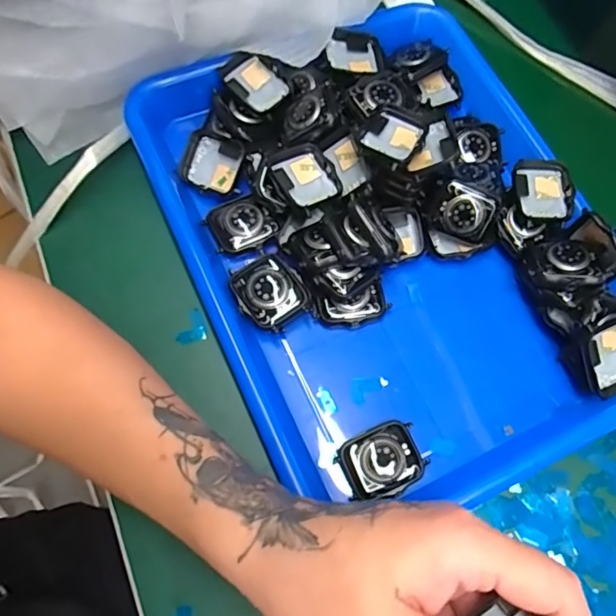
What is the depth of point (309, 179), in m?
0.323
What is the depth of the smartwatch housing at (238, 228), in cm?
33.3
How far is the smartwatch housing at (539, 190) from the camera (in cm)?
34.0
